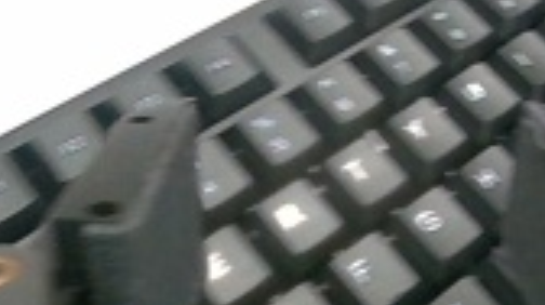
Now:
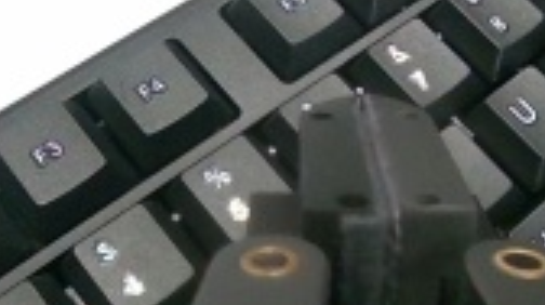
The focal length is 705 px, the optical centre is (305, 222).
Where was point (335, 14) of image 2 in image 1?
[346, 21]
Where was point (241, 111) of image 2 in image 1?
[280, 84]
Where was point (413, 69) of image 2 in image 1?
[398, 60]
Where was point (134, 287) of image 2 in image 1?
[210, 188]
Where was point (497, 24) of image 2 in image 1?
[457, 34]
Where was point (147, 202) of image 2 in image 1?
[217, 137]
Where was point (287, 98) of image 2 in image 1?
[310, 77]
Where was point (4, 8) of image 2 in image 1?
[98, 15]
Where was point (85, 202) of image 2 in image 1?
hidden
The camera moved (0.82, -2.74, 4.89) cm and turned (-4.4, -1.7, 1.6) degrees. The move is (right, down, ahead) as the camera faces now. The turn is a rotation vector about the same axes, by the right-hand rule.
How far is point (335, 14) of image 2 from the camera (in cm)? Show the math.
In image 1: (346, 21)
Lens distortion: small
Without the rotation = (346, 21) rotated by (4.4, 1.7, -1.6) degrees = (362, -41)
Shift in y = -41 − 14 = -55 px
Pixels from centre = -41 − 222 = -263 px
Depth = (focal length × move down − pixels from centre × move ahead) ÷ shift = (705 × (-2.74) − (-263) × 4.89) ÷ (-55) = (-1931.7 − (-1286.07)) ÷ (-55) = -645.63 ÷ (-55) = 11.7 cm
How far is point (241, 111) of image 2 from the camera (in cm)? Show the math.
In image 1: (280, 84)
Lens distortion: small
Without the rotation = (280, 84) rotated by (4.4, 1.7, -1.6) degrees = (296, 27)
Shift in y = 27 − 111 = -84 px
Pixels from centre = 27 − 222 = -195 px
Depth = (focal length × move down − pixels from centre × move ahead) ÷ shift = (705 × (-2.74) − (-195) × 4.89) ÷ (-84) = (-1931.7 − (-953.55)) ÷ (-84) = -978.15 ÷ (-84) = 11.6 cm
